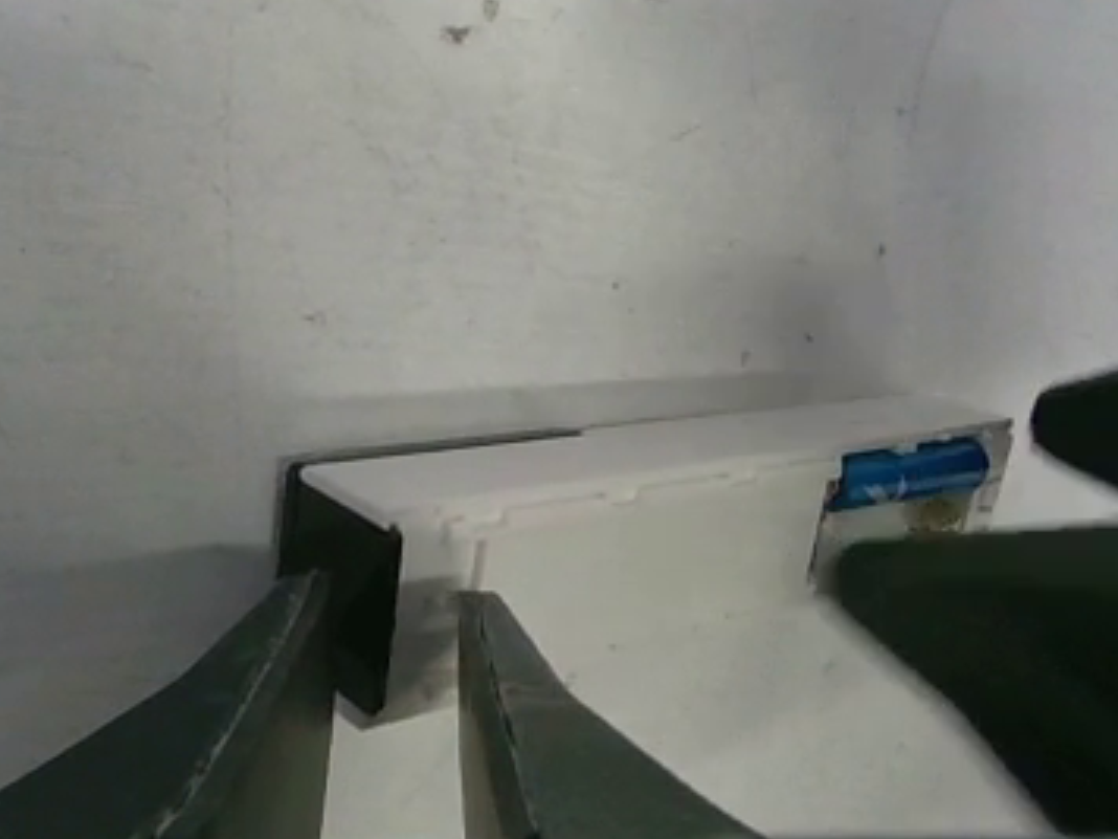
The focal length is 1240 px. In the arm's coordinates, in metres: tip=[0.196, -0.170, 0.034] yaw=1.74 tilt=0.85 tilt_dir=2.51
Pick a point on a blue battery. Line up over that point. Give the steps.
Blue battery: pixel (937, 469)
Going straight down, the gripper lands at: (391, 611)
Gap right in the image: about 0.119 m
Gap up in the image: about -0.006 m, ignoring height (the point only appears above the landing spot because of the viewpoint)
Image right, in the arm's axes = (cos(yaw), sin(yaw)) = (cos(1.74), sin(1.74)) = (-0.168, 0.986)
Image up, in the arm's axes = (-sin(yaw), cos(yaw)) = (-0.986, -0.168)
Move = gap right * image right + gap up * image up = 0.119 * (-0.168, 0.986) + (-0.006) * (-0.986, -0.168) = (-0.014, 0.118) m
Target = tip + move = (0.196, -0.170) + (-0.014, 0.118) = (0.182, -0.052) m
Length of the move = sqrt((-0.014)^2 + 0.118^2) = 0.119 m
Lined up before moving (within 0.02 m)? 0.119 >= 0.02, so no
